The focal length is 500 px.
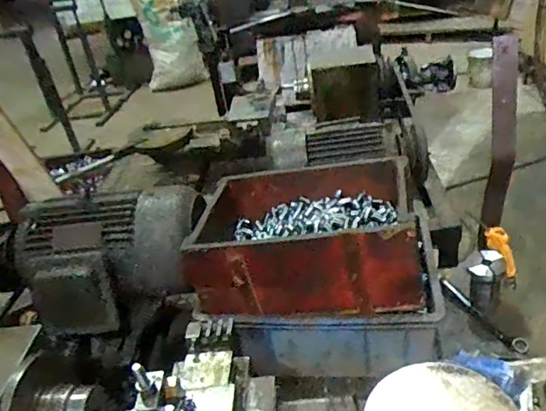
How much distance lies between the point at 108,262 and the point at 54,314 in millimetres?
121

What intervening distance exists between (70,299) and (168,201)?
219 mm

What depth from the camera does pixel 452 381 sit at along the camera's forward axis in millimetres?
621

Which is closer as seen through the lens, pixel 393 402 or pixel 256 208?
pixel 393 402

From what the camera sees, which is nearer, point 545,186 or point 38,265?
point 38,265

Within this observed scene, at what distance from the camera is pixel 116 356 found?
86.1 cm

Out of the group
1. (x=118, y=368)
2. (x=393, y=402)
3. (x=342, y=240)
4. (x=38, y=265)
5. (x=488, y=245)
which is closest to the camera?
(x=393, y=402)

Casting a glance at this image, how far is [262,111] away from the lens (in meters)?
1.451

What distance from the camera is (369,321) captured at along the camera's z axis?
0.763 metres

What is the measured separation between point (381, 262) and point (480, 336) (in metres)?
0.294

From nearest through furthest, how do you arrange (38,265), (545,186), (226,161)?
(38,265)
(226,161)
(545,186)

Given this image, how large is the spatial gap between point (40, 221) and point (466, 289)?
2.536 ft

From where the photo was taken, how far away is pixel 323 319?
0.774m

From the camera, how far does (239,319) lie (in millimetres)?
771

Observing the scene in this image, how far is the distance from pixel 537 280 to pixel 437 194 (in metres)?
1.422

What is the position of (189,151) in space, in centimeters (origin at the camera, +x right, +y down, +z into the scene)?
(-24.0, -15.5, 148.8)

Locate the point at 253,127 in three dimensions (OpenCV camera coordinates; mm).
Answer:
(-50, -207, 1356)

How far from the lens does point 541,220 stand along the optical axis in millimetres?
2371

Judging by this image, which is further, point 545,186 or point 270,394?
point 545,186

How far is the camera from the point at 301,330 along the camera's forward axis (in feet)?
2.600

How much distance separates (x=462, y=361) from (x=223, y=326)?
38.1 centimetres

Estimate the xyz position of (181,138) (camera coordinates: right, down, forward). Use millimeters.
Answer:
(-287, -210, 1630)

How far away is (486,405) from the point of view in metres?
0.586
